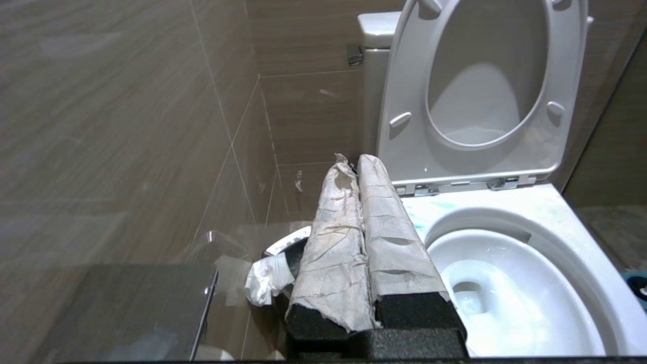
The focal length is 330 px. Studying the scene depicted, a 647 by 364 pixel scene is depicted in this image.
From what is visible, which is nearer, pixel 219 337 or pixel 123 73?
pixel 123 73

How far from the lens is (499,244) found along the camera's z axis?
718 mm

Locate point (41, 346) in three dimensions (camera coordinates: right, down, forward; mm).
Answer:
(-187, 106, 216)

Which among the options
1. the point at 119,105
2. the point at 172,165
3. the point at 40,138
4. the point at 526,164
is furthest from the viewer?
the point at 526,164

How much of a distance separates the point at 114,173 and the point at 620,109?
1.22 meters

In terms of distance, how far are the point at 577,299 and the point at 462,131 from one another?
1.210 feet

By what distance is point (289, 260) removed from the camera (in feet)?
2.75

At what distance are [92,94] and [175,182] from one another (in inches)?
6.10

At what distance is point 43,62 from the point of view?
0.23 m

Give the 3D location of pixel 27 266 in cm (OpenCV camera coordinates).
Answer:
(-19.2, 5.3, 21.1)

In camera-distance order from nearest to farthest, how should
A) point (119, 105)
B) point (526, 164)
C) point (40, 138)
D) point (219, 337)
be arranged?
point (40, 138), point (119, 105), point (219, 337), point (526, 164)

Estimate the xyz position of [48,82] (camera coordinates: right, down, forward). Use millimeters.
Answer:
(-195, -72, 230)

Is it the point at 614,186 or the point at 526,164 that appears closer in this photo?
the point at 526,164

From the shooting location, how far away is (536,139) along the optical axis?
2.182 feet

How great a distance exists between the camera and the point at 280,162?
42.87 inches

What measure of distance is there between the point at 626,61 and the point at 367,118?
73.1cm

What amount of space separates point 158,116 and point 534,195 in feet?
2.36

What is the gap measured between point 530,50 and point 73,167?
0.71 metres

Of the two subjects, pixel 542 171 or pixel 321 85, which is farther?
pixel 321 85

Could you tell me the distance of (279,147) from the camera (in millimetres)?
1053

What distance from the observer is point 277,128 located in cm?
100.6

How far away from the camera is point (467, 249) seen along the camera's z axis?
740mm

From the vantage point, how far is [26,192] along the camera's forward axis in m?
0.21
